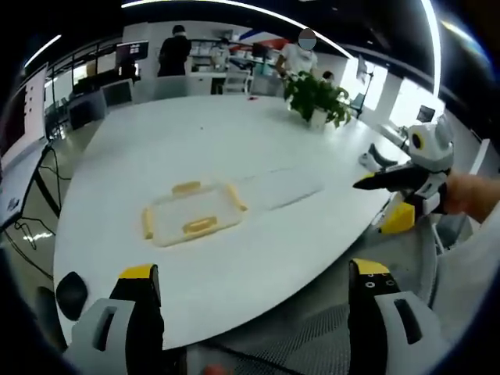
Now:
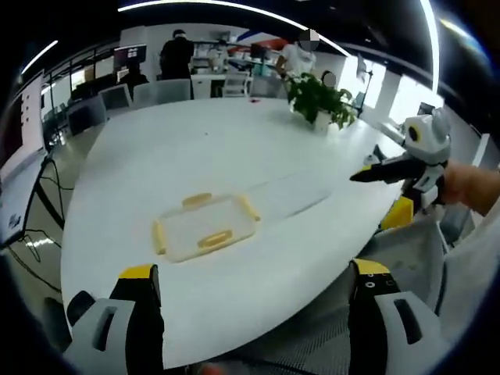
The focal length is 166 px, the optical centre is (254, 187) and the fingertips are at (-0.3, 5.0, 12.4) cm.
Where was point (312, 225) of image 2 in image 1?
[300, 217]
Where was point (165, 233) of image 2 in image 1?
[154, 219]
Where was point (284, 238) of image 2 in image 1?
[270, 228]
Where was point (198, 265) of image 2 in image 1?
[184, 250]
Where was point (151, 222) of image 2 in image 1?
[142, 209]
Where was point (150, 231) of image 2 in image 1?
[140, 217]
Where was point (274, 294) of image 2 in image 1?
[259, 283]
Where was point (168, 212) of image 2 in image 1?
[159, 199]
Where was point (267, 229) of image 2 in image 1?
[254, 219]
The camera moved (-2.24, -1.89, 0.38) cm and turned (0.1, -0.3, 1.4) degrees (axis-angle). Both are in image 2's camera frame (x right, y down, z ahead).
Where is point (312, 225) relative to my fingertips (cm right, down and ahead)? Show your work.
Same point in image 1: (300, 217)
Lens distortion: too large to triangulate
Depth ≈ 33.4 cm
Right of the camera ≈ 12.3 cm
Down from the camera ≈ 8.0 cm
Offset = (right, down, depth) - fingertips = (12.3, 8.0, 33.4) - (-0.3, 5.0, 12.4) = (12.6, 3.0, 21.0) cm
Between the fingers? no
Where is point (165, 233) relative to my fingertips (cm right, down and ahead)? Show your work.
Same point in image 1: (154, 219)
Lens distortion: too large to triangulate
Depth ≈ 26.8 cm
Right of the camera ≈ -16.5 cm
Down from the camera ≈ 8.4 cm
Offset = (right, down, depth) - fingertips = (-16.5, 8.4, 26.8) - (-0.3, 5.0, 12.4) = (-16.2, 3.4, 14.4) cm
Between the fingers? no
